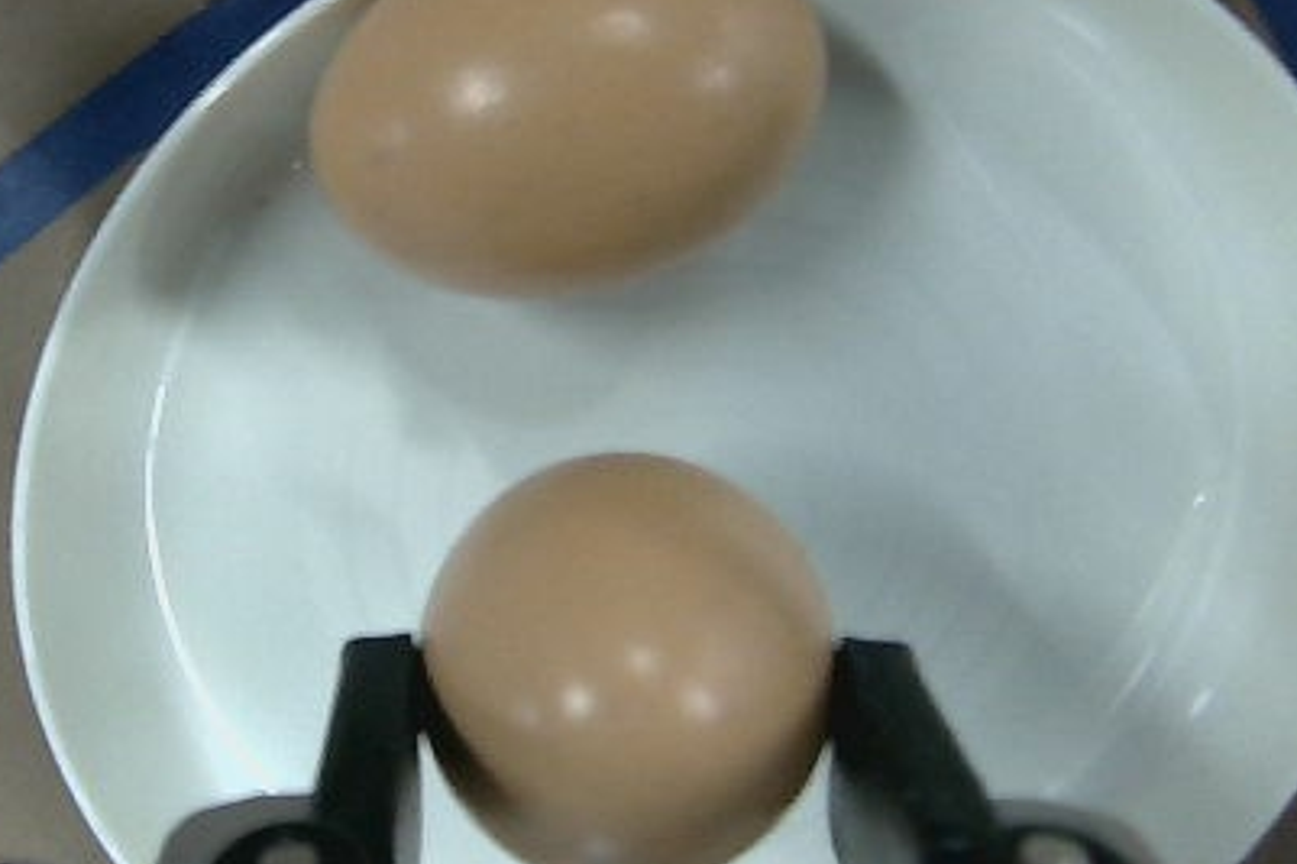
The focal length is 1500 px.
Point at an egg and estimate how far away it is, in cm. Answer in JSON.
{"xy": [632, 645], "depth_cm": 13.5}
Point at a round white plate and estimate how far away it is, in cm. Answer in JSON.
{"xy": [1056, 347], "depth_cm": 20.5}
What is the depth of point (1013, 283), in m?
0.201
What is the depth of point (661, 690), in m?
0.133
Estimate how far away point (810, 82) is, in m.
0.164
